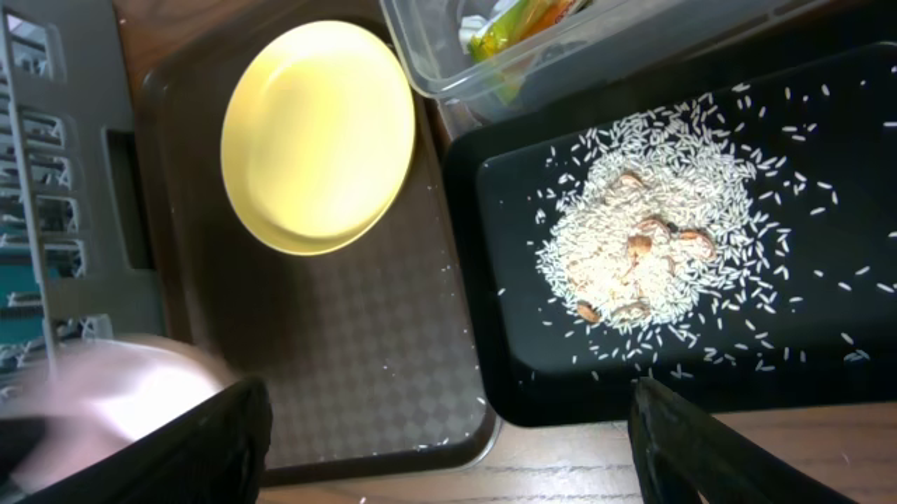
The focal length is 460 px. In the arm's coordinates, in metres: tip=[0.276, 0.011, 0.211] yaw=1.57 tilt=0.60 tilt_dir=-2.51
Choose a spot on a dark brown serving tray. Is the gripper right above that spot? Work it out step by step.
Dark brown serving tray: pixel (341, 324)
Where the gripper would land: (572, 317)
Error right in the picture ≈ -0.180 m
Error up in the picture ≈ -0.013 m
Picture right, in the arm's axes = (cos(yaw), sin(yaw)) = (cos(1.57), sin(1.57)) = (0.001, 1.000)
Picture up, in the arm's axes = (-sin(yaw), cos(yaw)) = (-1.000, 0.001)
Move = error right · picture right + error up · picture up = -0.180 · (0.001, 1.000) + (-0.013) · (-1.000, 0.001) = (0.013, -0.180) m
Goal = tip + move = (0.276, 0.011) + (0.013, -0.180) = (0.289, -0.169) m
Distance to move = √(0.013² + (-0.180)²) = 0.180 m
Lined up (within 0.02 m)? 0.180 ≥ 0.02, so no
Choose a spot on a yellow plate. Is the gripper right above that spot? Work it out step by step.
Yellow plate: pixel (318, 119)
Where the gripper would land: (572, 317)
Error right in the picture ≈ -0.200 m
Error up in the picture ≈ 0.154 m
Picture right, in the arm's axes = (cos(yaw), sin(yaw)) = (cos(1.57), sin(1.57)) = (0.001, 1.000)
Picture up, in the arm's axes = (-sin(yaw), cos(yaw)) = (-1.000, 0.001)
Move = error right · picture right + error up · picture up = -0.200 · (0.001, 1.000) + 0.154 · (-1.000, 0.001) = (-0.154, -0.200) m
Goal = tip + move = (0.276, 0.011) + (-0.154, -0.200) = (0.122, -0.189) m
Distance to move = √((-0.154)² + (-0.200)²) = 0.252 m
Lined up (within 0.02 m)? 0.252 ≥ 0.02, so no
